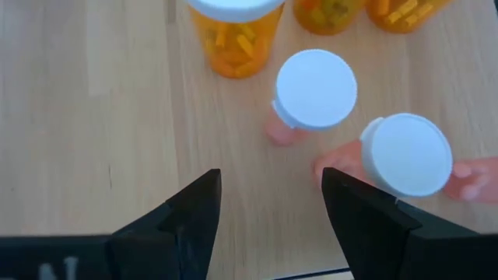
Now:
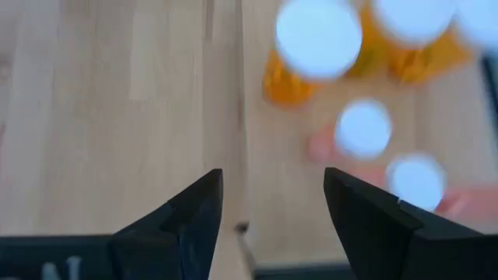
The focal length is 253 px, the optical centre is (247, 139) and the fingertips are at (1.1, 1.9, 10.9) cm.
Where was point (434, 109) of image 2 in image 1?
[433, 60]
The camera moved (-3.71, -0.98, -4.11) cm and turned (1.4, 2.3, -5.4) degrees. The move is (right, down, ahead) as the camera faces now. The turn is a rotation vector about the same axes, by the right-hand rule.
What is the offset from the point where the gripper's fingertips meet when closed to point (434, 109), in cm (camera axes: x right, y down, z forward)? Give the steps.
In image 1: (433, 60)
Lens distortion: small
With the camera's turn undone = (433, 60) rotated by (-1.4, -2.3, 5.4) degrees = (423, 86)
Disparity in y = 86 - 109 = -23 px
Pixels from centre = 86 - 139 = -53 px
Depth = (focal length * move down - pixels from centre * move ahead) / disparity = (253 * (-0.98) - (-53) * (-4.11)) / (-23) = (-247.94 - 217.83) / (-23) = -465.77 / (-23) = 20.3 cm
Right of the camera ~ 15.2 cm
Down from the camera ~ -2.4 cm
Offset = (right, down, depth) - fingertips = (15.2, -2.4, 20.3) - (1.1, 1.9, 10.9) = (14.1, -4.3, 9.4) cm
Between the fingers? no
